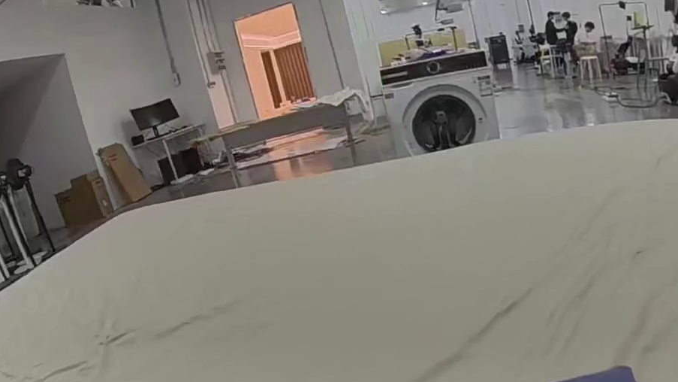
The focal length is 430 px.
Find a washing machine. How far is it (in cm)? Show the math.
Location: (441, 97)
Edge pixels: (387, 113), (494, 91)
Span in the image = √((494 - 387)² + (113 - 91)²) = 109 px
Real span ≈ 59.4 cm
Distance from the camera = focal length × real span / span in the image = 430 × 59.4 / 109 = 234.3 cm
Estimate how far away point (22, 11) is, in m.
3.845
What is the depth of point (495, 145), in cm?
114.3
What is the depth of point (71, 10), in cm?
464.9
